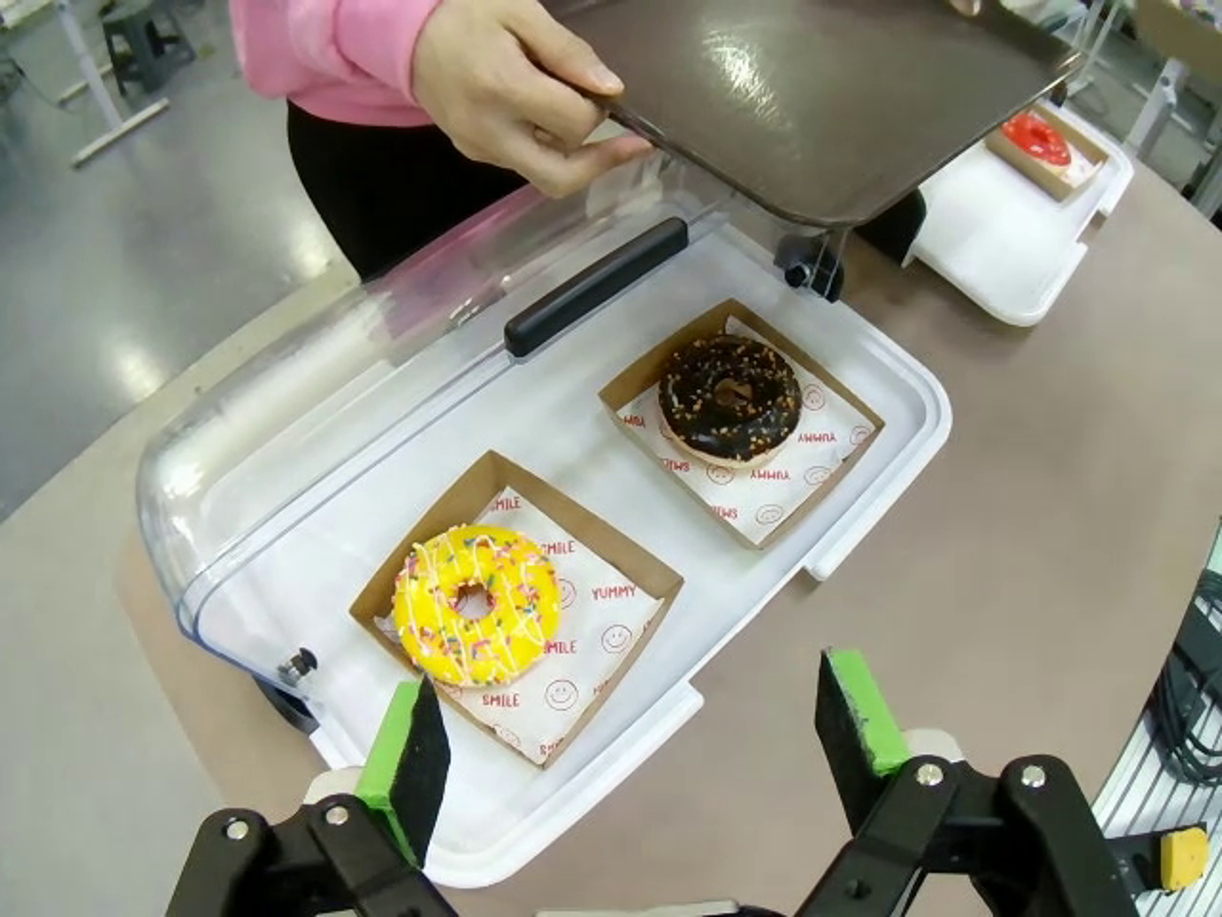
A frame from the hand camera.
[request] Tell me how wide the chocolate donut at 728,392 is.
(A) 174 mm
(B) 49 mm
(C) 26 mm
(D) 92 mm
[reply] (D) 92 mm
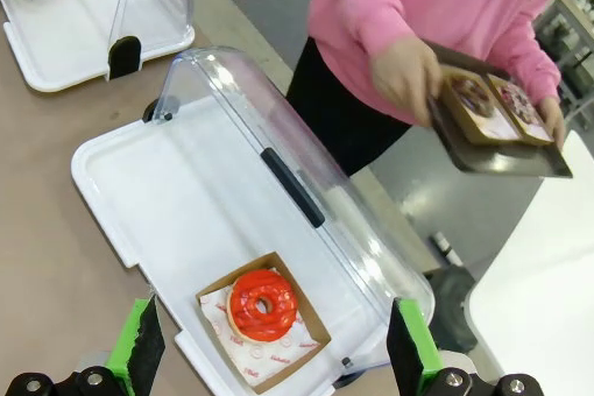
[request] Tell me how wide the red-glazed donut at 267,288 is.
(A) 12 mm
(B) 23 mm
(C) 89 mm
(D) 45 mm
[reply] (C) 89 mm
